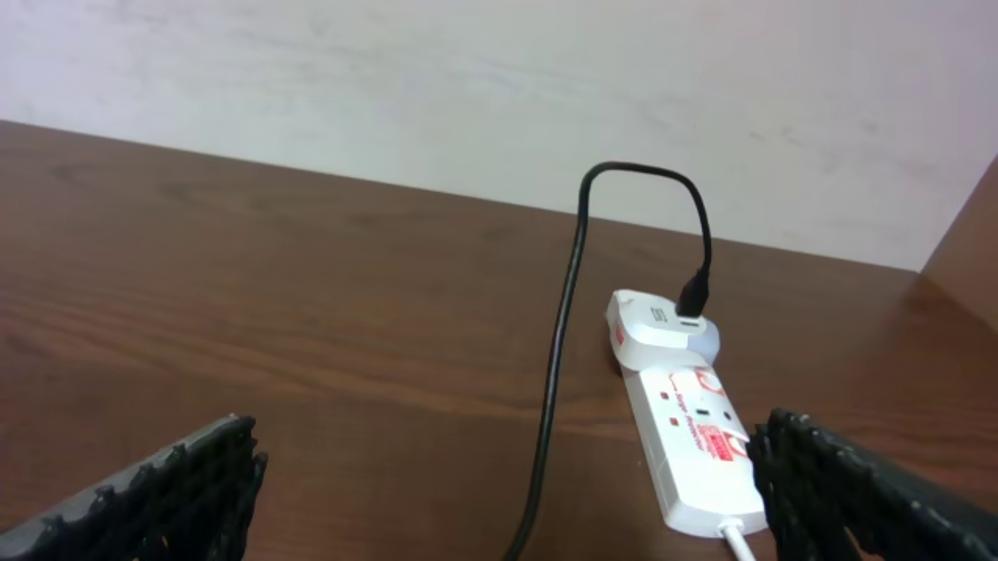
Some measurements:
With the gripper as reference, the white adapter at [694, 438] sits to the right.
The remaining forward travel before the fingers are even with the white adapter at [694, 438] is 15.5 centimetres.
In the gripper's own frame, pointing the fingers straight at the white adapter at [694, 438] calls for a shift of 11.4 centimetres to the right and 13.3 centimetres down.
